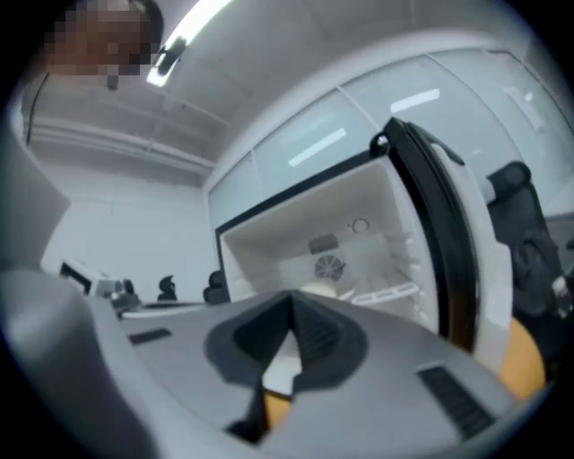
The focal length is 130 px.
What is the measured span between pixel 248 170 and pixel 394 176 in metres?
1.461

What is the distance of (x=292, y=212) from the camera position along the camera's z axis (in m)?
0.254

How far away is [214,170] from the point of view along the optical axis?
1.828 m

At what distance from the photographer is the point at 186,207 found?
167.4cm

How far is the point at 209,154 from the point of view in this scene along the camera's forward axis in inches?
78.98

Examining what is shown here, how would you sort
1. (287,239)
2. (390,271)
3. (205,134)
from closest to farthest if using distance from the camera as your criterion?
(390,271)
(287,239)
(205,134)

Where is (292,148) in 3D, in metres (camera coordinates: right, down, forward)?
(0.026, -0.680, 1.067)

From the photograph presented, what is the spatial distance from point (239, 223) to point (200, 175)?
2.495m

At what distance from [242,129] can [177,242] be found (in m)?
1.707

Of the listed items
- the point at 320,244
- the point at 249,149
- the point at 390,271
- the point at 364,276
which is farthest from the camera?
the point at 249,149

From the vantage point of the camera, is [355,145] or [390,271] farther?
[355,145]

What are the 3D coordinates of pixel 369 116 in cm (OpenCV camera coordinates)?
(56.6, -79.4, 71.6)

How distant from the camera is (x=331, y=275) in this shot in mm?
357

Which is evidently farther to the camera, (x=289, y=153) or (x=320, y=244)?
(x=289, y=153)

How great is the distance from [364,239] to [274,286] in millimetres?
295

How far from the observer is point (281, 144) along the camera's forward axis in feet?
3.749

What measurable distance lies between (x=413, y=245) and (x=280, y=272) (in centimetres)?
37.9

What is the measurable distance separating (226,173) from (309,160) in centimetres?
119.8

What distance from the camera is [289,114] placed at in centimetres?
111.3

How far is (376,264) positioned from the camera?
1.013 ft

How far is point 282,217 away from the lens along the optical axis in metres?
0.269

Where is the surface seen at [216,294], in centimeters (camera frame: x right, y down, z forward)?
(-66.5, 61.5, 106.2)

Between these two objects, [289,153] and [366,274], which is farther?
[289,153]
